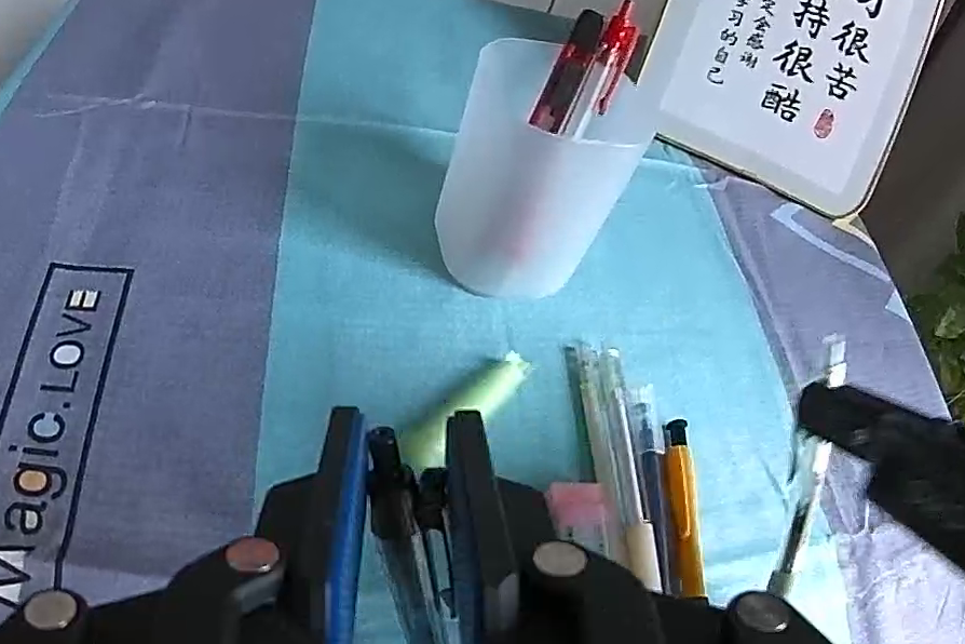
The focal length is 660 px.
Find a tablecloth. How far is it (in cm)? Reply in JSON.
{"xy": [153, 204], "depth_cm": 28.8}
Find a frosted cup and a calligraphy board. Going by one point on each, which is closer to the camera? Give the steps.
Frosted cup: at (537, 184), depth ~ 24.3 cm
Calligraphy board: at (805, 12), depth ~ 35.5 cm
Comparison: 24.3 < 35.5
Answer: frosted cup
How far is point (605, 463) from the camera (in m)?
0.24
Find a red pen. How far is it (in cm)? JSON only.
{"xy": [612, 55], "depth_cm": 26.1}
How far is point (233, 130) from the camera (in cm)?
33.0
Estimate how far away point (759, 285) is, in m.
0.34
